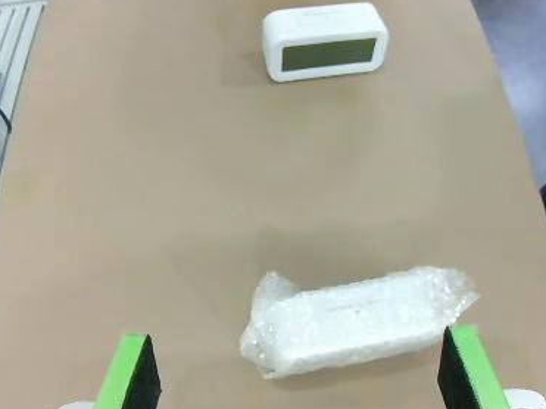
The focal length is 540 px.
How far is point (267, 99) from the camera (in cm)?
60.0
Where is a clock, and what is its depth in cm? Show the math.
Pixel: (337, 40)
Opposite edges: (264, 48), (387, 33)
Span in pixels = √((387 − 264)² + (48 − 33)²) = 124 px
Real span ≈ 13.8 cm
Distance from the camera = focal length × real span ÷ span in pixels = 540 × 13.8 ÷ 124 = 60.1 cm
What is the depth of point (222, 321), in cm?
47.7
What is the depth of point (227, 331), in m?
0.47
